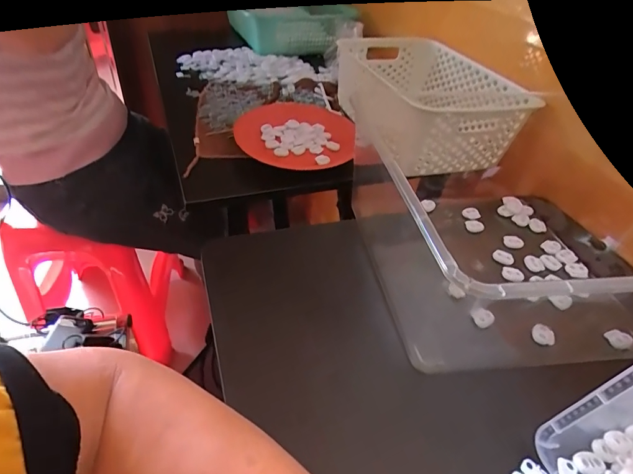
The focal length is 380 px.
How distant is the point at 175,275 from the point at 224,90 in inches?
28.96

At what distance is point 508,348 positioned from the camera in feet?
1.247

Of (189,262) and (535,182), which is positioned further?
(189,262)

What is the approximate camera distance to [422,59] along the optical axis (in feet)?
2.595

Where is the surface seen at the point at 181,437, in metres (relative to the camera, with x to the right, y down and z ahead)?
(-0.084, 0.123, 0.229)

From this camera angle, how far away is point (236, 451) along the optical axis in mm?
232

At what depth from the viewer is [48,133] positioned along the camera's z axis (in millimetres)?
663

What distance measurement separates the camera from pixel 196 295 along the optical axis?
128.6 centimetres

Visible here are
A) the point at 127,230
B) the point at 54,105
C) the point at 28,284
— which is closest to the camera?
the point at 54,105

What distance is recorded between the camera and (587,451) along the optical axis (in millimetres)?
303

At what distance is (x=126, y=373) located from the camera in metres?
0.247

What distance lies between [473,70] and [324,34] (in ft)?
1.601

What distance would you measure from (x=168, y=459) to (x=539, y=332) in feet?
1.141

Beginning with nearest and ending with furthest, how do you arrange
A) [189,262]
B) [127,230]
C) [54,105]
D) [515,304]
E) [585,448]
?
[585,448], [515,304], [54,105], [127,230], [189,262]

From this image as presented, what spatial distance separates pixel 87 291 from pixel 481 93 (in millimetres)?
1350

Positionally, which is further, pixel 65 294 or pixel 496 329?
pixel 65 294

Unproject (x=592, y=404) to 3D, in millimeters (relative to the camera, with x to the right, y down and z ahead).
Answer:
(185, 113, 275)

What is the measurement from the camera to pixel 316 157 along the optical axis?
59.6cm

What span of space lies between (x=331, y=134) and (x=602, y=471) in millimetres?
535

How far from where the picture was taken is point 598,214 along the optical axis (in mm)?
575

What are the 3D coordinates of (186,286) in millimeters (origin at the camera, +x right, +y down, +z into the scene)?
(-449, 170, 1283)

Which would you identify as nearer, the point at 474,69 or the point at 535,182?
the point at 535,182

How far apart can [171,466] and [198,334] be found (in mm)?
1121
